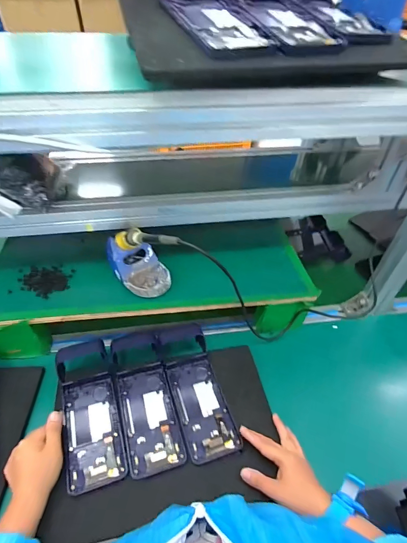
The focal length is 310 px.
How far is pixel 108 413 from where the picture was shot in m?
0.473

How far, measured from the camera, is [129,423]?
18.28 inches

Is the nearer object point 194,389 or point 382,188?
point 194,389

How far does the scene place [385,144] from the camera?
1.953ft

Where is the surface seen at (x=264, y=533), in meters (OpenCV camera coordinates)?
(0.056, 0.242, 0.273)

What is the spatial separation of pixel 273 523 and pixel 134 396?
0.280 metres

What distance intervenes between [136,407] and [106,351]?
112 millimetres

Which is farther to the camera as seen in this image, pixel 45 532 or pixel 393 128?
pixel 393 128

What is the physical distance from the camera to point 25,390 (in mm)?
500

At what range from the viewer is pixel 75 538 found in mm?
361

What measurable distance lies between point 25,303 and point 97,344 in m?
0.138

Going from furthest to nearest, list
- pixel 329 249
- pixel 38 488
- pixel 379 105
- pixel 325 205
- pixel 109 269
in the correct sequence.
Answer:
pixel 329 249, pixel 325 205, pixel 109 269, pixel 379 105, pixel 38 488

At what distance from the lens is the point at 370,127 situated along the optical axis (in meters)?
0.490

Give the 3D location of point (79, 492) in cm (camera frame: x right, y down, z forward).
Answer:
(-16.5, 29.4, 39.1)

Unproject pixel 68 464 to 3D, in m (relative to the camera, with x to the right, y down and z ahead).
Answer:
(-0.188, 0.270, 0.414)

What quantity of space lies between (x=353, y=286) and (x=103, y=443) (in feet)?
2.127

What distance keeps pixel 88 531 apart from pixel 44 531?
54 millimetres

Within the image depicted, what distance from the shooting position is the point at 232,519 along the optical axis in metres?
0.290

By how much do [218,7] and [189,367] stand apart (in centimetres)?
51.2

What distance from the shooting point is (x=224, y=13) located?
0.396m

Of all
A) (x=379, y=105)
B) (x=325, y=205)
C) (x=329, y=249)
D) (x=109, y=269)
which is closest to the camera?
(x=379, y=105)

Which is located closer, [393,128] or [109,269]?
[393,128]

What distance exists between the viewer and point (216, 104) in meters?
0.432
